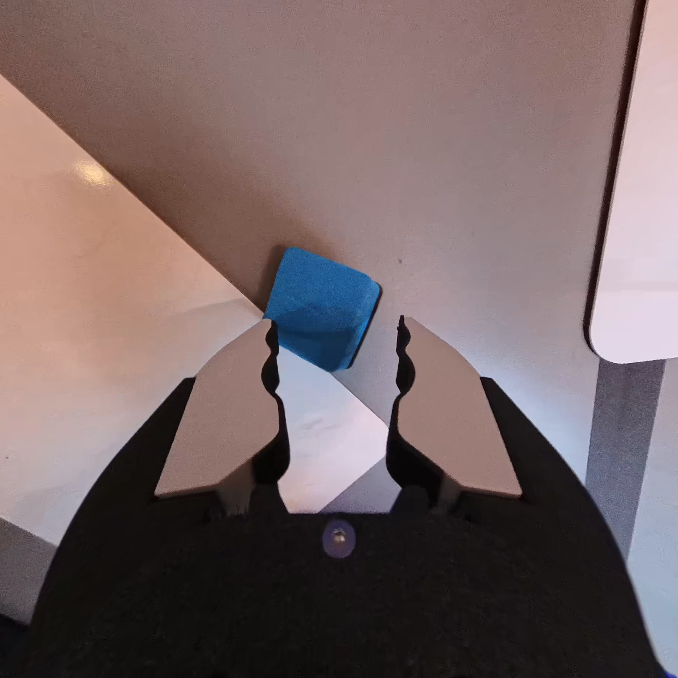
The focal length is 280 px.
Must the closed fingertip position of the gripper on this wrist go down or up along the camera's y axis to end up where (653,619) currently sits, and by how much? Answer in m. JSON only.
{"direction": "down", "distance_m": 0.282}

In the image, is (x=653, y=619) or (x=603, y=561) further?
(x=653, y=619)

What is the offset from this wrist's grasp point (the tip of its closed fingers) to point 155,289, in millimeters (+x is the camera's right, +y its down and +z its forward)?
(-102, -19, 14)

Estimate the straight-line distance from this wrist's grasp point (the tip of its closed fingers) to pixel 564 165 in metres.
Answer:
0.15

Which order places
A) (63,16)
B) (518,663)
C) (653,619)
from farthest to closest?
(653,619) > (63,16) > (518,663)

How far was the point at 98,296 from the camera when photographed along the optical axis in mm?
157

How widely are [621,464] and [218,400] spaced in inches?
11.72

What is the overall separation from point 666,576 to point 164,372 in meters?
0.46

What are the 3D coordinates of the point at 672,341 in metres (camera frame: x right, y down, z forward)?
(0.219, 0.002, 0.187)

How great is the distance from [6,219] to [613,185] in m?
0.32

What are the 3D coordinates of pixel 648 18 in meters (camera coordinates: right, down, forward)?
(0.146, -0.152, 0.134)

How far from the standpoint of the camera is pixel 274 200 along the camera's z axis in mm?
150

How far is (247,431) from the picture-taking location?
0.240ft

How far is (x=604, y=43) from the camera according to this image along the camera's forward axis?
14.0cm

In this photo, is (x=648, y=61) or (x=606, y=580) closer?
(x=606, y=580)

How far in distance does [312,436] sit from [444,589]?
0.16 meters

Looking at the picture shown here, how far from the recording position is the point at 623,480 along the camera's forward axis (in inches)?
8.83

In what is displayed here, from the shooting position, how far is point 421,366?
3.77 inches

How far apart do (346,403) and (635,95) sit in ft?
0.73

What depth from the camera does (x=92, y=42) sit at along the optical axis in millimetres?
126

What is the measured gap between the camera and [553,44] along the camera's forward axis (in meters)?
0.14

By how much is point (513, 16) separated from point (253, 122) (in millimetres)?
132

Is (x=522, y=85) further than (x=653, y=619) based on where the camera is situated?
No

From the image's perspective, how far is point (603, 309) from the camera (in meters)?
0.18

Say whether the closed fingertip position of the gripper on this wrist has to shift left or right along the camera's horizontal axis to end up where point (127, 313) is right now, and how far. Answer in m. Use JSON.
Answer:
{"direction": "left", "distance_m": 0.119}

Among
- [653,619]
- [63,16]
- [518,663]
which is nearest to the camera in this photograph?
[518,663]

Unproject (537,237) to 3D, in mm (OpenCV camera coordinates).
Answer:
(115, -59, 165)
